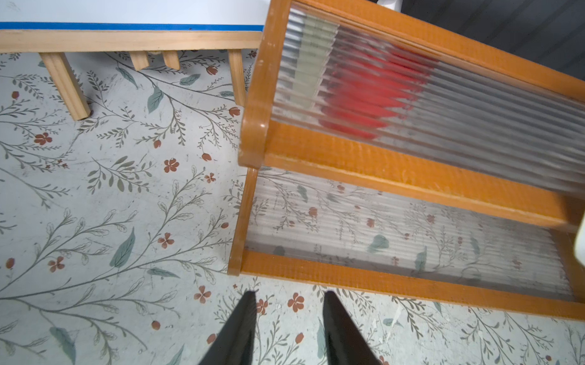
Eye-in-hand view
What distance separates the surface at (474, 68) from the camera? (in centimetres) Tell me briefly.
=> Estimated at 17.1 cm.
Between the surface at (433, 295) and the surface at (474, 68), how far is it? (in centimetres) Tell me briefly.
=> Roughly 20.9 cm.
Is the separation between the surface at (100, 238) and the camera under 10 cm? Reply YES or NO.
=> NO.
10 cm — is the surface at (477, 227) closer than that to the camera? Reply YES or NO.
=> NO.
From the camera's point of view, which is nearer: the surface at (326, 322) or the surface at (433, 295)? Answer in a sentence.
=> That would be the surface at (326, 322).
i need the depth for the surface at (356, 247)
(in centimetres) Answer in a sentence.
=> That's 25.8 cm.
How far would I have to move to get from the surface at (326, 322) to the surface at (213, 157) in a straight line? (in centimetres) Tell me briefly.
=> ~21.9 cm
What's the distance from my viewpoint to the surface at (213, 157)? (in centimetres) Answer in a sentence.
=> The surface at (213, 157) sits about 25.7 cm away.
